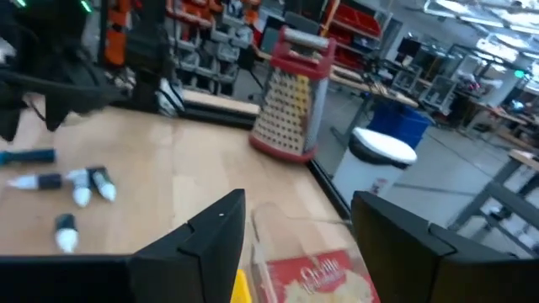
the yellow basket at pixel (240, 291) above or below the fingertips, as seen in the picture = below
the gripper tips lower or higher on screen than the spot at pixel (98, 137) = lower
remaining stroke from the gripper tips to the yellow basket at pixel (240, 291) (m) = 0.10
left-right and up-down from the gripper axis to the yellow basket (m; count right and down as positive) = [-0.04, +0.16]
